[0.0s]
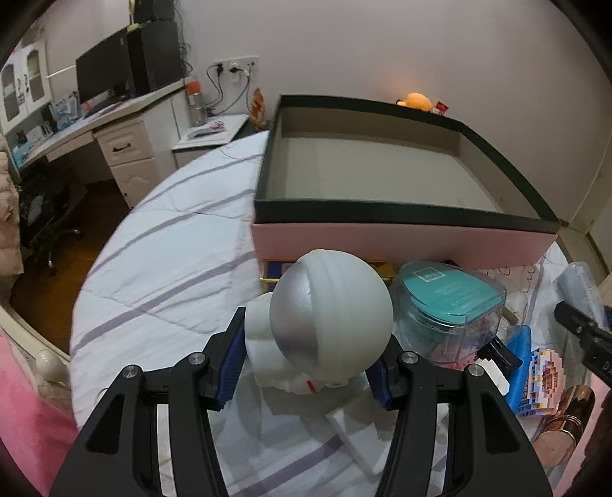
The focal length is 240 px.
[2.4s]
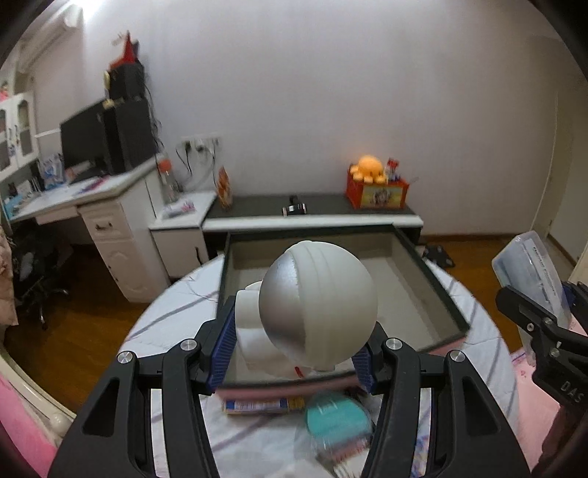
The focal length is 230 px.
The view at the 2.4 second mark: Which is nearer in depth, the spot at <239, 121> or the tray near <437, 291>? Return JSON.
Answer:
{"answer": "tray near <437, 291>"}
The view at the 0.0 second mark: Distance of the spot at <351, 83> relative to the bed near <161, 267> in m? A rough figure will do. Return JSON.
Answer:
{"answer_m": 1.27}
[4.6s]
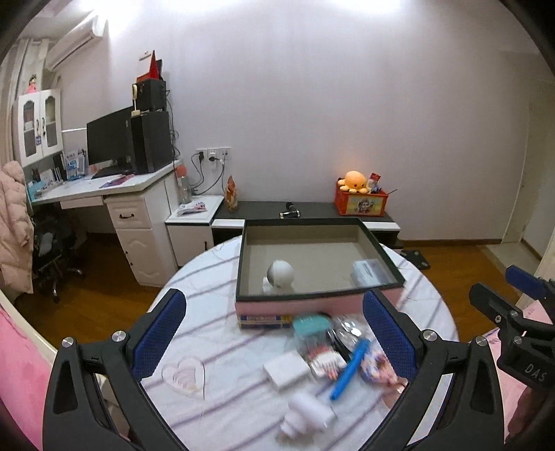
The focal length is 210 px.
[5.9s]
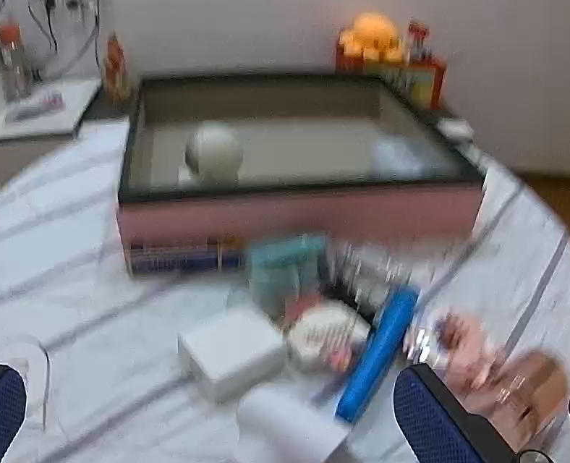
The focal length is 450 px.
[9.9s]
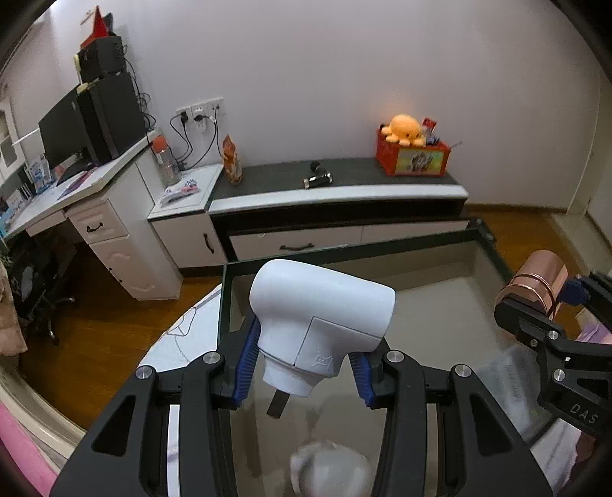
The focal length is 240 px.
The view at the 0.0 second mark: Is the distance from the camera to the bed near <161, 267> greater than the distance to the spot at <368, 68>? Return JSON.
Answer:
{"answer": false}
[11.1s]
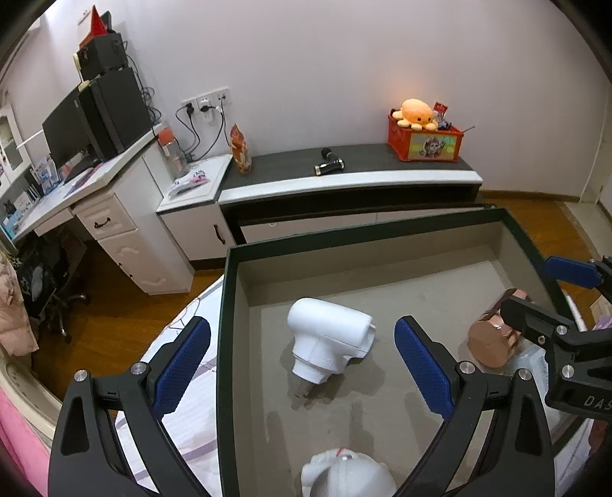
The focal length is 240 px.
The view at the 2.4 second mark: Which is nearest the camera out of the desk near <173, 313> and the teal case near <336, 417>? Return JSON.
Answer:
{"answer": "teal case"}
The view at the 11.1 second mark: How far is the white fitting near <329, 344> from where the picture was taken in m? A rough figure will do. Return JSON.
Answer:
{"answer_m": 0.13}
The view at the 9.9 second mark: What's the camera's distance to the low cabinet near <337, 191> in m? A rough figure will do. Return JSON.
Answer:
{"answer_m": 0.91}
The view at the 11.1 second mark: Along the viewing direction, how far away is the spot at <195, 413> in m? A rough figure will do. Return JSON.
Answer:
{"answer_m": 0.15}
